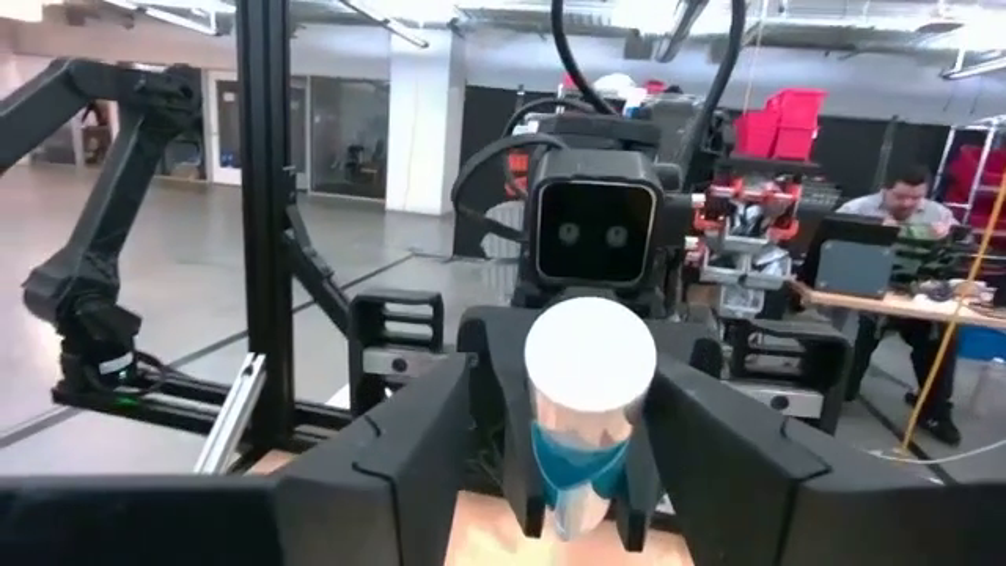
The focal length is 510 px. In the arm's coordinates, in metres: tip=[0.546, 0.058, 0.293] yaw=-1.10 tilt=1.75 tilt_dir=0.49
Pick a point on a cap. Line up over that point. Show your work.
Cap: pixel (590, 362)
Spot straight below the gripper: (540, 483)
Gap right in the image ~ 0.003 m
Gap up in the image ~ -0.023 m, after correcting for the viewing angle (in raw pixels, the point is above the landing spot)
Image right, in the arm's axes = (cos(yaw), sin(yaw)) = (cos(-1.10), sin(-1.10)) = (0.454, -0.891)
Image up, in the arm's axes = (-sin(yaw), cos(yaw)) = (0.891, 0.454)
Move = gap right * image right + gap up * image up = 0.003 * (0.454, -0.891) + (-0.023) * (0.891, 0.454) = (-0.019, -0.013) m
New position = tip + move = (0.546, 0.058) + (-0.019, -0.013) = (0.527, 0.045) m
Length of the move = sqrt((-0.019)**2 + (-0.013)**2) = 0.023 m
Already lined up (within 0.02 m)? 0.023 >= 0.02, so no
